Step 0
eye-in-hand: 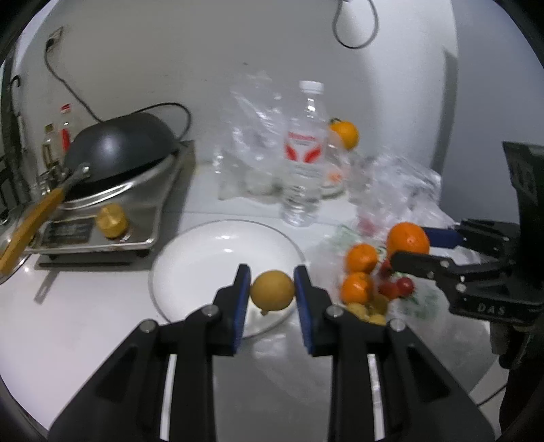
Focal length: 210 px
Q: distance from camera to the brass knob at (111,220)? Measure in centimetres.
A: 18.5 centimeters
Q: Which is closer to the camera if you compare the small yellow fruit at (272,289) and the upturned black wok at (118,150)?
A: the small yellow fruit
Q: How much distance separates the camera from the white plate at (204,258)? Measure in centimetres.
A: 26.2 centimeters
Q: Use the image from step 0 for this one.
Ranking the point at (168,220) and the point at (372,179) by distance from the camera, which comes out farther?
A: the point at (168,220)
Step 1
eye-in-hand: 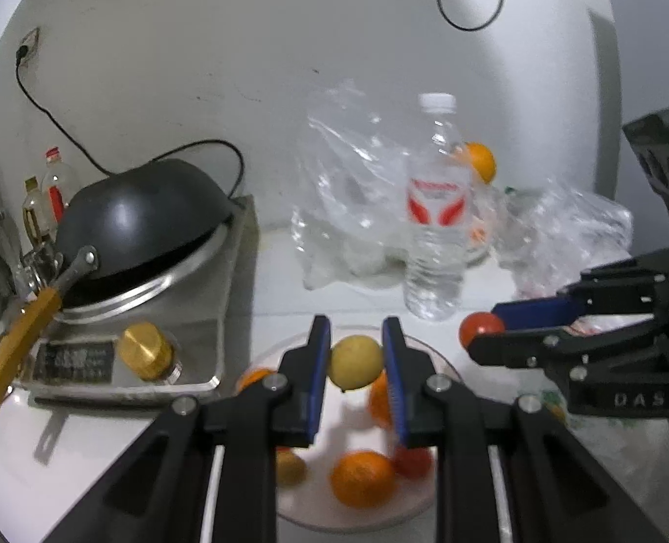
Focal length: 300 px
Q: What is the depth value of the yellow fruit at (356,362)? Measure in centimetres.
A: 11.7 centimeters
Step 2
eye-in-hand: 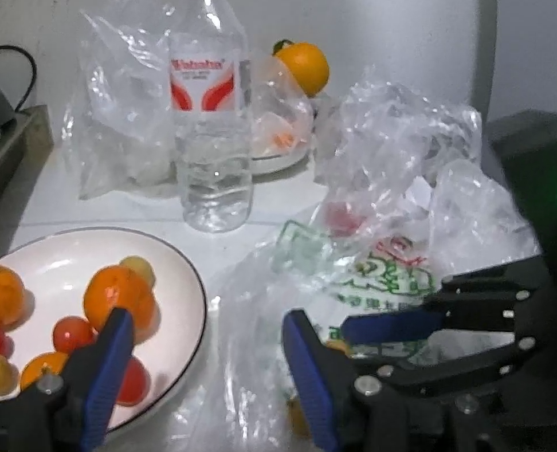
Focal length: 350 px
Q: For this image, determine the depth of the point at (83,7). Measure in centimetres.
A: 41.7 centimeters
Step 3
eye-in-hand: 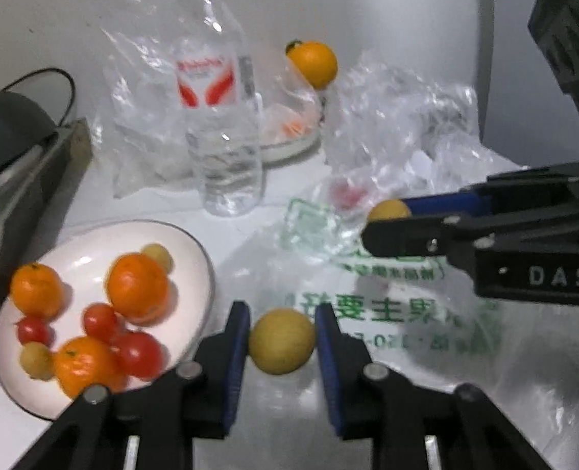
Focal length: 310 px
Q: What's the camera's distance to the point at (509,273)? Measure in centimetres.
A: 7.2 centimeters
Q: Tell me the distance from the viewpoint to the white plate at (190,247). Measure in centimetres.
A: 21.5 centimeters
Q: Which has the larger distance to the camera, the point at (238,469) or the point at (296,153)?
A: the point at (296,153)
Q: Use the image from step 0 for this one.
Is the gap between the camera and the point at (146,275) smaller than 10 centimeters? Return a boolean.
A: false
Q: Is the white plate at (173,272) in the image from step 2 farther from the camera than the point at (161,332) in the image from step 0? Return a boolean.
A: true
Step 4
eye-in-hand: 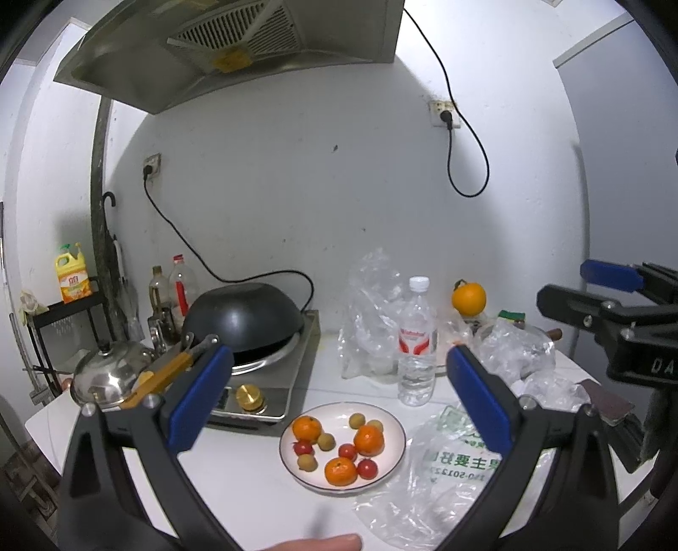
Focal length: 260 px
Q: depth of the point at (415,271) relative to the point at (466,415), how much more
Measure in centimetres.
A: 37.8 centimeters
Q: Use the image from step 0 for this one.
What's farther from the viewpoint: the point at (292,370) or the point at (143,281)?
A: the point at (143,281)
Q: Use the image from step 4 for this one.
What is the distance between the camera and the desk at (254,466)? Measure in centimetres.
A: 28.8 centimeters
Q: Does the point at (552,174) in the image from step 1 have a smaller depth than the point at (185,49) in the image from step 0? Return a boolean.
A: false
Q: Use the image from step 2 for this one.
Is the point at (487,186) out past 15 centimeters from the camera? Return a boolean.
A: true
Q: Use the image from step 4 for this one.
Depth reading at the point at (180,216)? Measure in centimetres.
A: 74.3 centimeters
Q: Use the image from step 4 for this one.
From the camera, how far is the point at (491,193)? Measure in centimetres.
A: 64.4 centimeters
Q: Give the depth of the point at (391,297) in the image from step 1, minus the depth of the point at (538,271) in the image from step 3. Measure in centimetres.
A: 28.9 centimeters
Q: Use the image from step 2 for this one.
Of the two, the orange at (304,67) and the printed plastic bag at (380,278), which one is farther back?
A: the orange
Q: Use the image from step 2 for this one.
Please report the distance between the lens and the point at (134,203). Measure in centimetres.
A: 34.6 centimeters
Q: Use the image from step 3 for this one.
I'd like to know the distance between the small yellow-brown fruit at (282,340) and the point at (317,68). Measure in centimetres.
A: 48.4 centimeters
